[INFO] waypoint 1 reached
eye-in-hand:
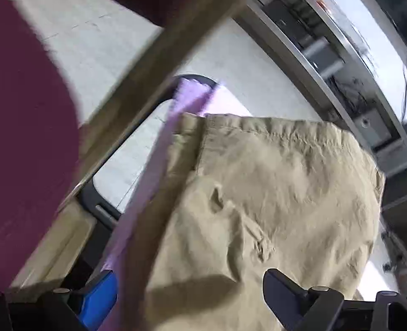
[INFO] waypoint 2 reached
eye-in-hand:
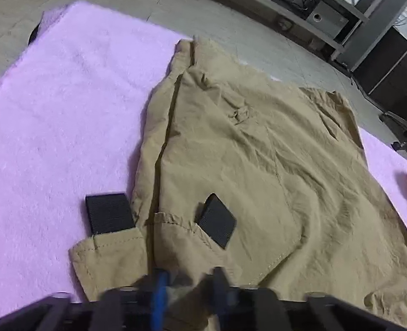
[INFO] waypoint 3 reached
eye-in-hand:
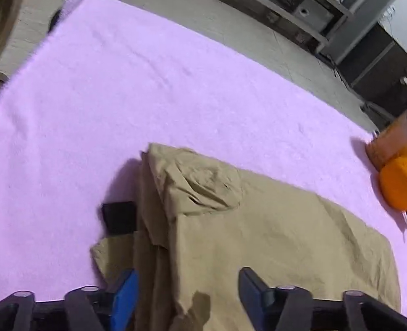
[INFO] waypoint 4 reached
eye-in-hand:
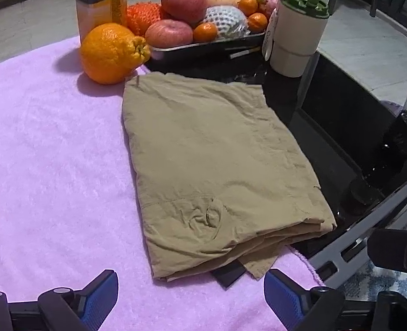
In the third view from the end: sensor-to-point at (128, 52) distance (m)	0.3
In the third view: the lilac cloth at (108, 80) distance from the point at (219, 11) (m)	1.8
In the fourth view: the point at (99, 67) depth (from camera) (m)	0.4
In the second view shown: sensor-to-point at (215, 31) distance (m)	1.5
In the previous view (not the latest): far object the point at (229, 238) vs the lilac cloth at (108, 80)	lilac cloth at (108, 80)
